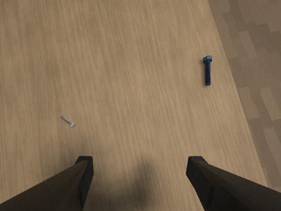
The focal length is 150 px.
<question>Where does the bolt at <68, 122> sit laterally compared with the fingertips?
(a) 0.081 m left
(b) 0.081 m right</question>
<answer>(a)</answer>
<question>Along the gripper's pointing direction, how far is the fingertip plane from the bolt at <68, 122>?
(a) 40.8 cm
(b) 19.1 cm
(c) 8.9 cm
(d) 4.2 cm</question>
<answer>(c)</answer>
